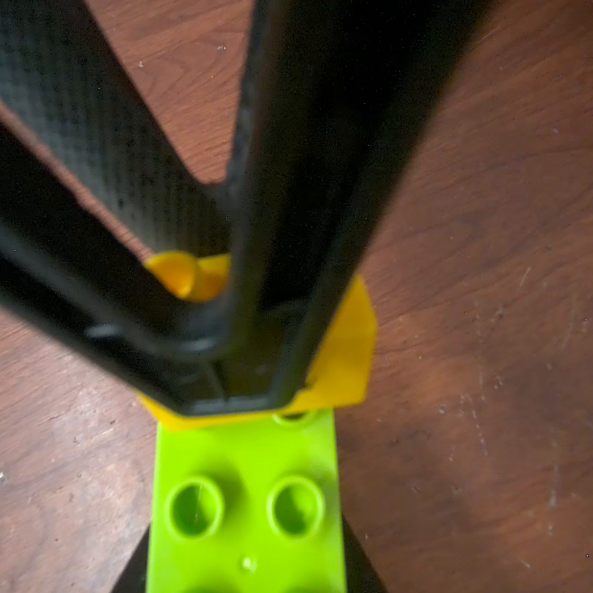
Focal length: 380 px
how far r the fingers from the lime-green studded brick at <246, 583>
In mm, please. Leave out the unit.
34
